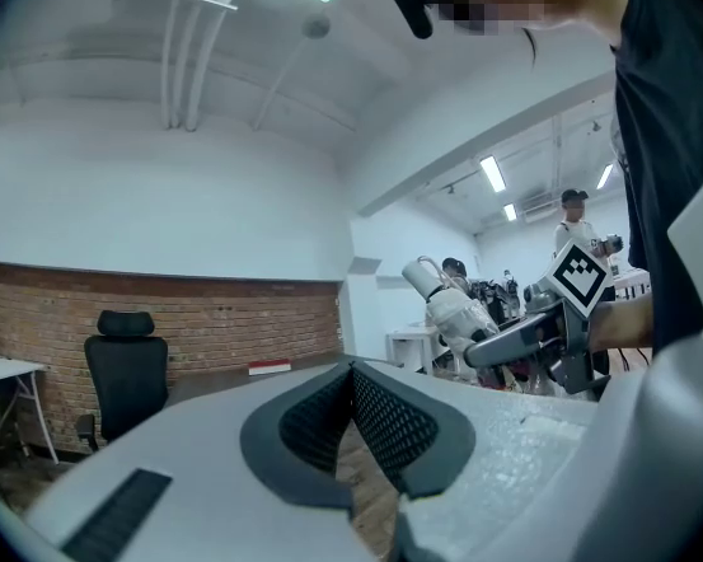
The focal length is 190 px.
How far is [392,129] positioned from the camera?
1.589 metres

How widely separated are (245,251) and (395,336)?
194.2cm

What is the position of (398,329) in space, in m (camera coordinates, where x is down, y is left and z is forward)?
(0.692, -0.656, 2.636)

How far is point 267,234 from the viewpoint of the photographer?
1.582 metres

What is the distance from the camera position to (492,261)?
4957 millimetres

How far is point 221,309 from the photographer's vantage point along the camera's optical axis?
1369 millimetres

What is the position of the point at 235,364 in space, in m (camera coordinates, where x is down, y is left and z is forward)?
(0.677, 0.915, 1.353)

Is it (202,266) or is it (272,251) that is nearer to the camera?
(202,266)

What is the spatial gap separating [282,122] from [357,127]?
901mm

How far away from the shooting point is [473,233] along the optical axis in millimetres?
5343

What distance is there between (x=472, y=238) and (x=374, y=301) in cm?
526.3

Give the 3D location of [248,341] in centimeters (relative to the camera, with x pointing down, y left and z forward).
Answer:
(50.7, 84.1, 145.3)

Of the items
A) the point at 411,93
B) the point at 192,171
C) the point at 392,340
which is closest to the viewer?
the point at 192,171

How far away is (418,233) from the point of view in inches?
130.07

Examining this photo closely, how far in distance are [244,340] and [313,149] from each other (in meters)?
2.300

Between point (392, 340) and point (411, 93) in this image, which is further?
point (392, 340)

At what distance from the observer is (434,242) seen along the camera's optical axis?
11.846 feet

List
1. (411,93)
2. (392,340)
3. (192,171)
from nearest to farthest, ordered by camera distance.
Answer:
(192,171) < (411,93) < (392,340)

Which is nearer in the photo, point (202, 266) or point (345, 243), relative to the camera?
point (202, 266)

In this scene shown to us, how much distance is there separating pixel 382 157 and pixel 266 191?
1.209m

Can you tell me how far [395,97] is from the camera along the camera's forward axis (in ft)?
4.888

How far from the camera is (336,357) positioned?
151.3 centimetres

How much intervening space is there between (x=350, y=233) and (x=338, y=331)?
104.3cm
